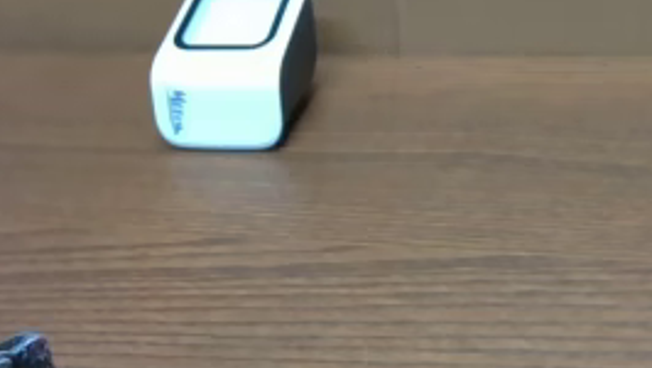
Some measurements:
(1) How much greater is the camera distance to the spot at pixel (13, 38) than to the spot at pixel (420, 15), in centimeters? Format: JSON
Solution: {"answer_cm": 14.6}
(2) For this image, is the spot at pixel (172, 349) less than 20 cm away from the camera? Format: JSON
Solution: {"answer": false}
(3) If you measured from the camera, would the spot at pixel (270, 50) or the spot at pixel (606, 278) be closer? Format: JSON
Solution: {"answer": "spot at pixel (606, 278)"}
(4) depth from camera for the spot at pixel (574, 165)
Report lengths in centimeters. Format: JSON
Solution: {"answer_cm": 46.9}
(5) Tell me the distance from the viewpoint to the spot at pixel (542, 116). Report lengths in centimeters. Format: JSON
Solution: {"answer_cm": 52.5}
(6) Any idea how far the spot at pixel (420, 15) is from the spot at pixel (574, 165), in centimeters? Format: JSON
Solution: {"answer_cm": 21.7}
(7) How far is the spot at pixel (606, 278) located from the spot at pixel (13, 38), in centimeters? Format: JSON
Solution: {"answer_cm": 60.9}
